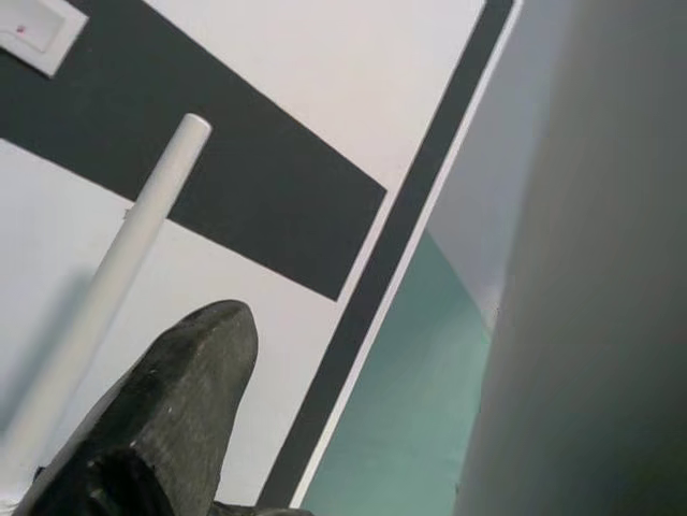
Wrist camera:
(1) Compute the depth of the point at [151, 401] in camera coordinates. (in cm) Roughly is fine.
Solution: 6
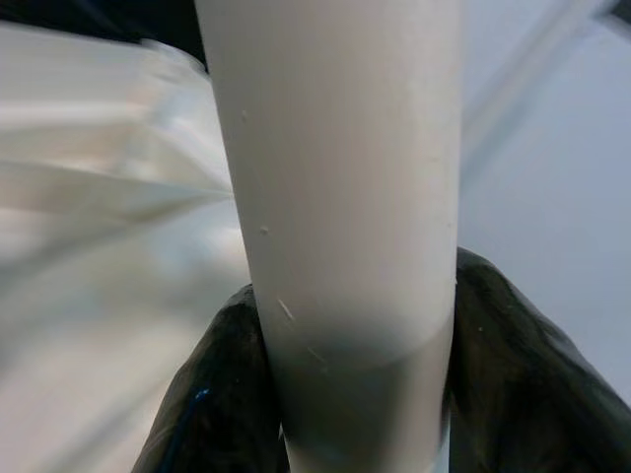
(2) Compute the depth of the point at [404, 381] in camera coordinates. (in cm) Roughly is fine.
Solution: 6
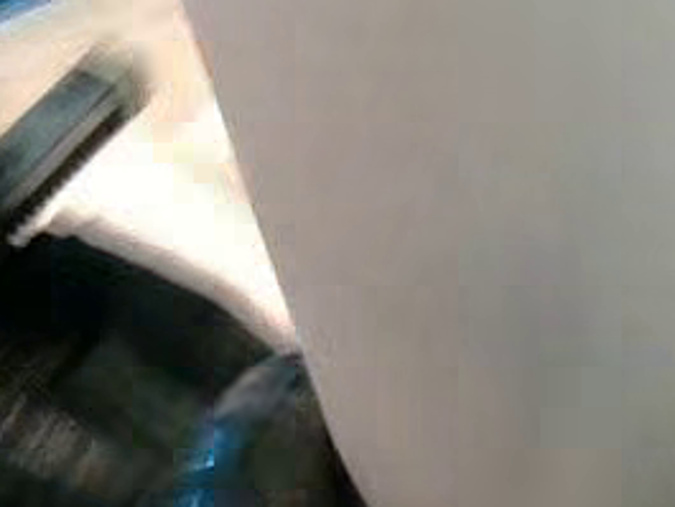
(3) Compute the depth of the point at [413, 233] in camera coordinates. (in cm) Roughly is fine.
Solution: 6
